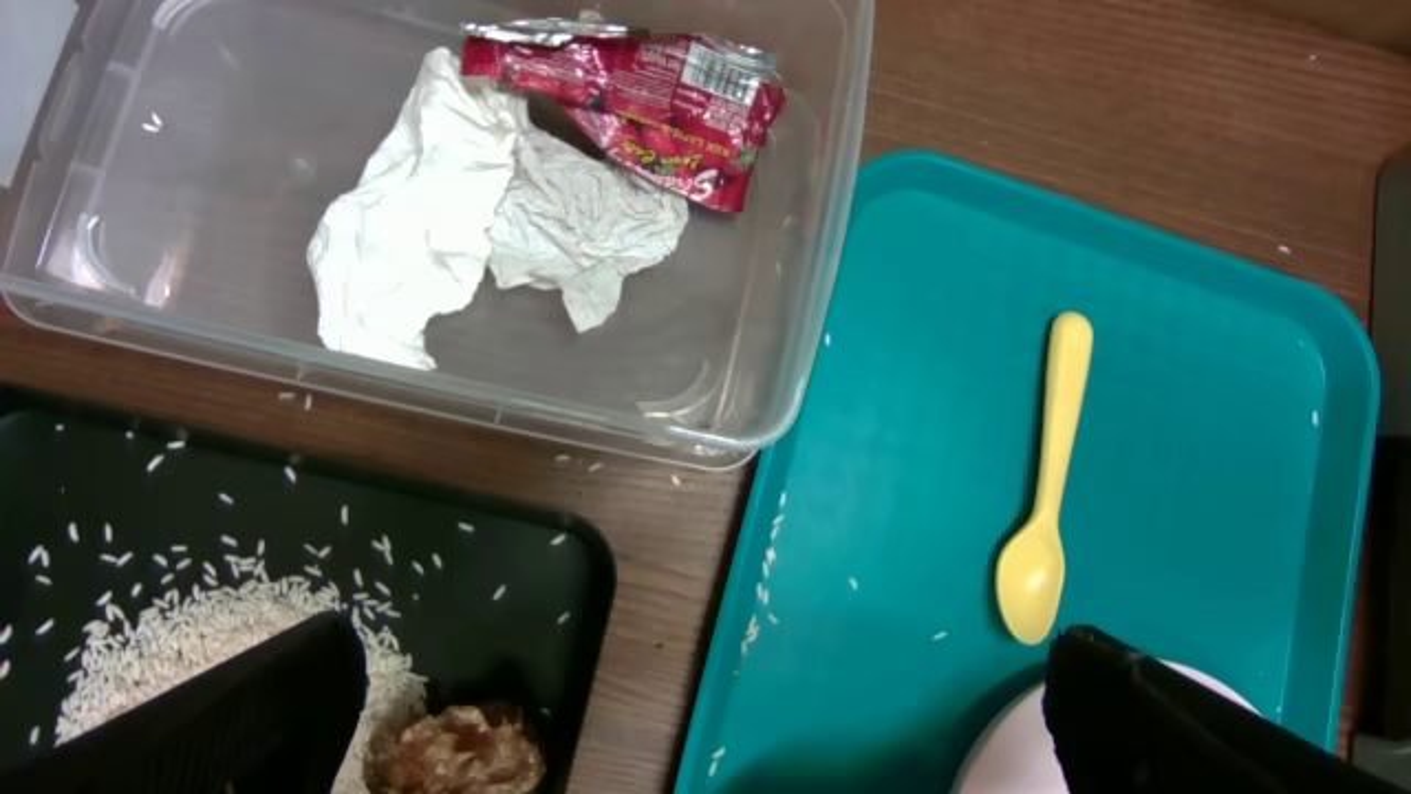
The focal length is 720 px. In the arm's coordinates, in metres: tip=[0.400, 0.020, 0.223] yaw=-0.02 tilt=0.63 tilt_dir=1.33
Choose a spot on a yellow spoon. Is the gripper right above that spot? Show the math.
Yellow spoon: pixel (1030, 559)
Spot straight below the gripper: (623, 553)
Offset right in the image ≈ 0.186 m
Offset up in the image ≈ -0.001 m
Image right, in the arm's axes = (cos(yaw), sin(yaw)) = (cos(-0.02), sin(-0.02)) = (1.000, -0.020)
Image up, in the arm's axes = (-sin(yaw), cos(yaw)) = (0.020, 1.000)
Move = offset right × image right + offset up × image up = 0.186 × (1.000, -0.020) + (-0.001) × (0.020, 1.000) = (0.186, -0.005) m
Goal = tip + move = (0.400, 0.020) + (0.186, -0.005) = (0.586, 0.015) m
Distance to move = √(0.186² + (-0.005)²) = 0.186 m
Lined up (within 0.02 m)? 0.186 ≥ 0.02, so no
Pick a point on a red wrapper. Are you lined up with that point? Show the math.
Red wrapper: pixel (673, 98)
Spot straight below the gripper: (623, 553)
Offset right in the image ≈ 0.014 m
Offset up in the image ≈ 0.199 m
Image right, in the arm's axes = (cos(yaw), sin(yaw)) = (cos(-0.02), sin(-0.02)) = (1.000, -0.020)
Image up, in the arm's axes = (-sin(yaw), cos(yaw)) = (0.020, 1.000)
Move = offset right × image right + offset up × image up = 0.014 × (1.000, -0.020) + 0.199 × (0.020, 1.000) = (0.018, 0.199) m
Goal = tip + move = (0.400, 0.020) + (0.018, 0.199) = (0.418, 0.219) m
Distance to move = √(0.018² + 0.199²) = 0.200 m
Lined up (within 0.02 m)? 0.200 ≥ 0.02, so no
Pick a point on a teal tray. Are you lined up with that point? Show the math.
Teal tray: pixel (1222, 455)
Spot straight below the gripper: (623, 553)
Offset right in the image ≈ 0.304 m
Offset up in the image ≈ 0.050 m
Image right, in the arm's axes = (cos(yaw), sin(yaw)) = (cos(-0.02), sin(-0.02)) = (1.000, -0.020)
Image up, in the arm's axes = (-sin(yaw), cos(yaw)) = (0.020, 1.000)
Move = offset right × image right + offset up × image up = 0.304 × (1.000, -0.020) + 0.050 × (0.020, 1.000) = (0.305, 0.044) m
Goal = tip + move = (0.400, 0.020) + (0.305, 0.044) = (0.705, 0.064) m
Distance to move = √(0.305² + 0.044²) = 0.308 m
Lined up (within 0.02 m)? 0.308 ≥ 0.02, so no
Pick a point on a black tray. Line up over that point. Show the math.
Black tray: pixel (492, 649)
Spot straight below the gripper: (623, 553)
Offset right in the image ≈ -0.054 m
Offset up in the image ≈ -0.040 m
Image right, in the arm's axes = (cos(yaw), sin(yaw)) = (cos(-0.02), sin(-0.02)) = (1.000, -0.020)
Image up, in the arm's axes = (-sin(yaw), cos(yaw)) = (0.020, 1.000)
Move = offset right × image right + offset up × image up = -0.054 × (1.000, -0.020) + (-0.040) × (0.020, 1.000) = (-0.055, -0.039) m
Goal = tip + move = (0.400, 0.020) + (-0.055, -0.039) = (0.345, -0.019) m
Distance to move = √((-0.055)² + (-0.039)²) = 0.067 m
Lined up before moving (within 0.02 m)? 0.067 ≥ 0.02, so no
